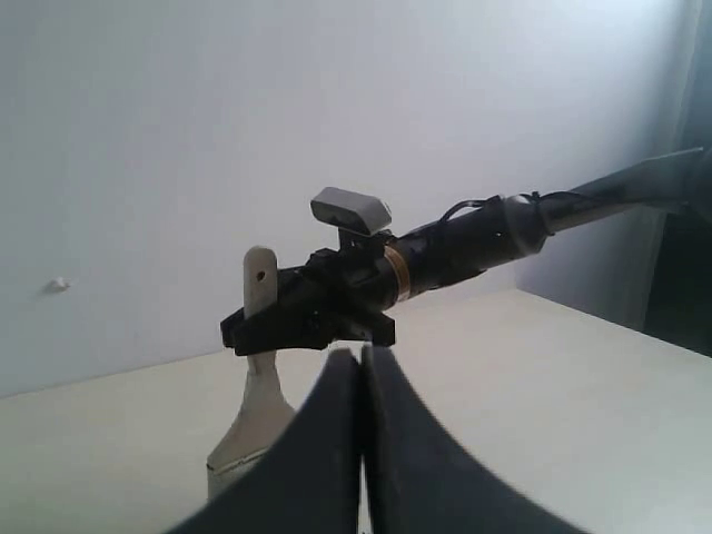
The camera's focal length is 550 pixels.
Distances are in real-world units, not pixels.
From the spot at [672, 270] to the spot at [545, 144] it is 0.48 metres.
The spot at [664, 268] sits 1.29 metres from the camera.
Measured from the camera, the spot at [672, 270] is 1.28 metres away.
